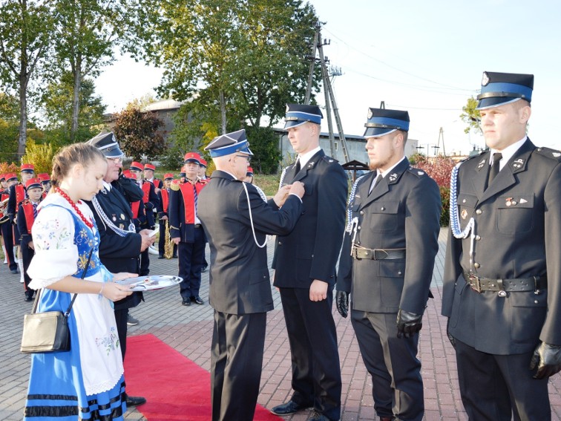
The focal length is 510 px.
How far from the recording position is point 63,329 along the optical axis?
110 inches

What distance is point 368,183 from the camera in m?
3.80

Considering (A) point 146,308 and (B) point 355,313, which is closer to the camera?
(B) point 355,313

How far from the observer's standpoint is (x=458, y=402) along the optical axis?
4277 millimetres

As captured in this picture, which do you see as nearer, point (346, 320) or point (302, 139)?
point (302, 139)

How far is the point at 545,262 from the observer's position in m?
2.56

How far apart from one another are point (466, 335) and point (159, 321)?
5139 mm

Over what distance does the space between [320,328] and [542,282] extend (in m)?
1.76

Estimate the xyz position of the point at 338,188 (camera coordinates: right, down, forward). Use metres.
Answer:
(0.44, -0.17, 3.81)

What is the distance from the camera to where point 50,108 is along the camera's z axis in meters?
44.8

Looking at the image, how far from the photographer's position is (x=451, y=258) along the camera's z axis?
10.1 feet

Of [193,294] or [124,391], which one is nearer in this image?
[124,391]

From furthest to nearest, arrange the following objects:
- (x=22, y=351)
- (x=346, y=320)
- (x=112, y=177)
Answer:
(x=346, y=320)
(x=112, y=177)
(x=22, y=351)

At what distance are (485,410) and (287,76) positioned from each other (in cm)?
3940

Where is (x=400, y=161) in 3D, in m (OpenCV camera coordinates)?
(0.86, -0.35, 3.61)

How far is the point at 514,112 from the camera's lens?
8.86 ft

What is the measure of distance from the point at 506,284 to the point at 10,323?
6.91m

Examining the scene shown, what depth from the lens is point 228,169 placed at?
361 cm

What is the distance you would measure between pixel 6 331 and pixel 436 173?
18.2m

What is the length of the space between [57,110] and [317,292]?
41.7 metres

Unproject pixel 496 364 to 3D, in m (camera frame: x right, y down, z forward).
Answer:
(1.20, 0.86, 2.80)

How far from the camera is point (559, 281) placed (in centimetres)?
243

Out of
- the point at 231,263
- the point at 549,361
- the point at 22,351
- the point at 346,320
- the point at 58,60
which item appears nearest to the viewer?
the point at 549,361
